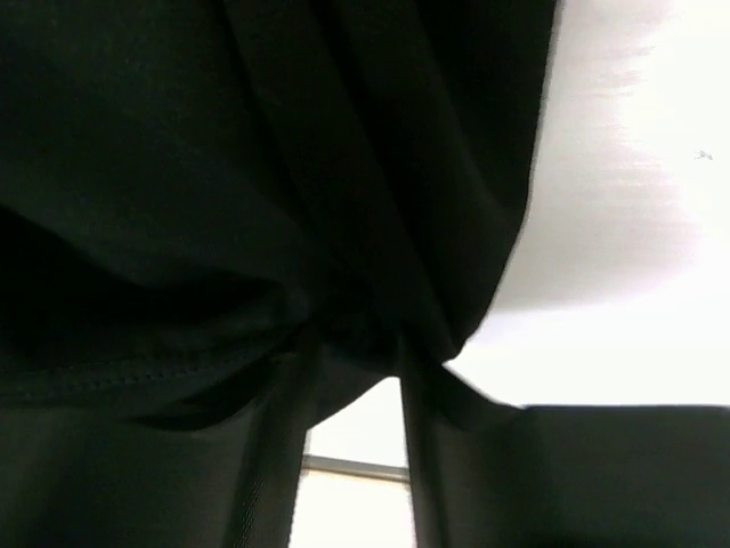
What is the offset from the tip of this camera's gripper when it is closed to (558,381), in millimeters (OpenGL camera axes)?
(72, -21, -11)

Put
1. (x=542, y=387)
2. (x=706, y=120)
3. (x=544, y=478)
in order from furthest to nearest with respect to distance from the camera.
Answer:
(x=542, y=387) → (x=706, y=120) → (x=544, y=478)

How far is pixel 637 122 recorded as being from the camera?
3.50 inches

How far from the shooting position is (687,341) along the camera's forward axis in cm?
13.2

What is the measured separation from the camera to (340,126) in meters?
0.09

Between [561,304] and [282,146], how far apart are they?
90 mm

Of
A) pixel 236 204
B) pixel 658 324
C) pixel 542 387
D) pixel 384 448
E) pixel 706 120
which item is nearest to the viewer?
pixel 706 120

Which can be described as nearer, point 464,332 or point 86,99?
point 86,99

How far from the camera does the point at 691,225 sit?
4.07 inches

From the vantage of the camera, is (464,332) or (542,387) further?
(542,387)

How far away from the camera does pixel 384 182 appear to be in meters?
0.10

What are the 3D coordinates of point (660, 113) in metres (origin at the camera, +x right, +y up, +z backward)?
(0.056, 0.031, -0.087)

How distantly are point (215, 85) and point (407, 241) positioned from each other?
0.05m

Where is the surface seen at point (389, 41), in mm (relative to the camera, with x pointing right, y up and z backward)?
(3, 41, -80)

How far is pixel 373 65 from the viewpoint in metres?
0.08

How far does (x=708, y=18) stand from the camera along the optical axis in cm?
7.4

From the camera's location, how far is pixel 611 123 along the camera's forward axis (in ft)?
0.29

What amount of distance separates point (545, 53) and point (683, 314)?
0.286 feet

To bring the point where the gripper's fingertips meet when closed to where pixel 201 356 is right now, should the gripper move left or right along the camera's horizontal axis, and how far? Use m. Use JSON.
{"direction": "left", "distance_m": 0.046}

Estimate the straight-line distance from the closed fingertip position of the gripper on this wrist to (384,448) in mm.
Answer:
114

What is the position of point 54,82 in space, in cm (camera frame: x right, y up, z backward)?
(-6.6, 3.9, -9.2)

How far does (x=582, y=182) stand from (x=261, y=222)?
0.248ft

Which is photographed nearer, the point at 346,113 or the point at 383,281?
the point at 346,113

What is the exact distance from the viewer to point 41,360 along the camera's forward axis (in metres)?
0.13

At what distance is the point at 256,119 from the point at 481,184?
51 millimetres

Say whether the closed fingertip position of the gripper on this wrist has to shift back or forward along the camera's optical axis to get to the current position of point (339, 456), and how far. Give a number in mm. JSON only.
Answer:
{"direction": "forward", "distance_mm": 108}

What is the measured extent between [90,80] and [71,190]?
0.101ft
